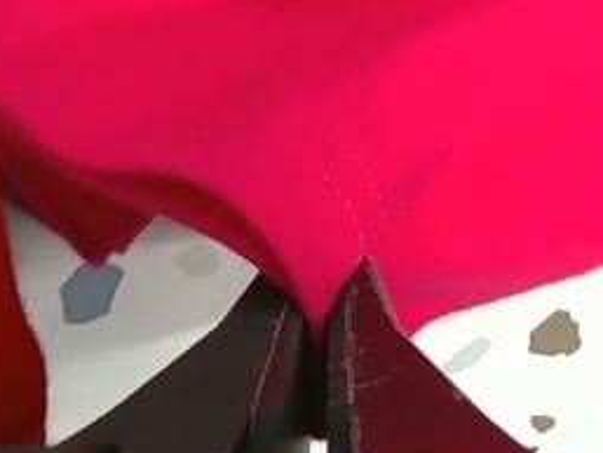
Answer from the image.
[request] What is the distance between the camera and the spot at (233,99)?
[reply] around 15.4 centimeters
[request] I want to know how far the spot at (519,395) is from the camera.
[reply] around 26.3 centimeters
[request] Distance of the spot at (90,416) from the lens?
[reply] around 21.2 centimeters
[request] Please determine how far apart the spot at (519,395) and the spot at (233,99) are.
[reply] around 14.9 centimeters
[request] What is the depth value of the spot at (472,435)?
[reply] around 7.9 centimeters
[request] the camera and the spot at (601,1) more than 30 centimeters apart?
[reply] no
[request] Is the spot at (317,50) more than 9 centimeters from where the picture was taken?
[reply] yes
